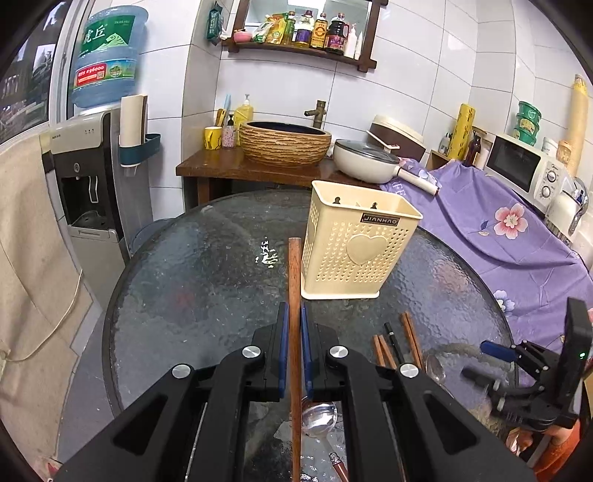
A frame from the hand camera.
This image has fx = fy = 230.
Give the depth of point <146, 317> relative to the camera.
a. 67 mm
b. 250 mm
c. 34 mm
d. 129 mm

b

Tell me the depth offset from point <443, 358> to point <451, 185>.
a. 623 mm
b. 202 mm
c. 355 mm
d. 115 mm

a

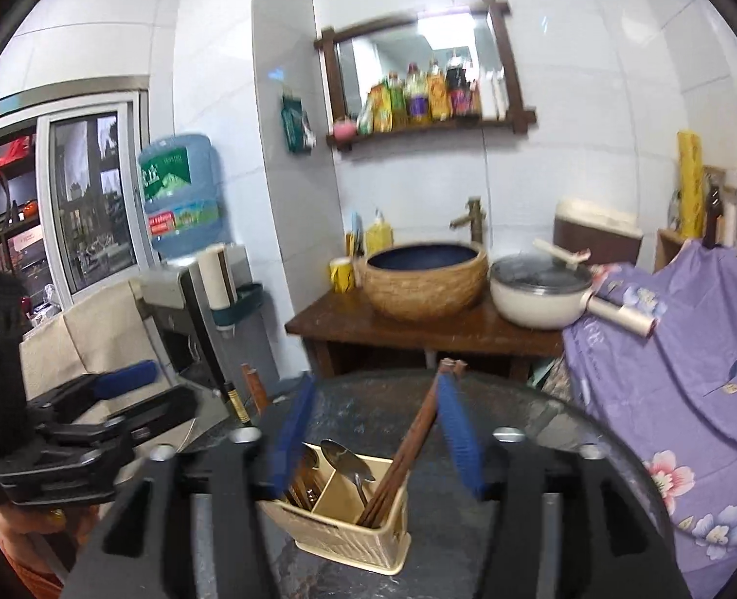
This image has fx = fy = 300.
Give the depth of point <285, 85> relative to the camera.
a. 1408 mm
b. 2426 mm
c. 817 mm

c

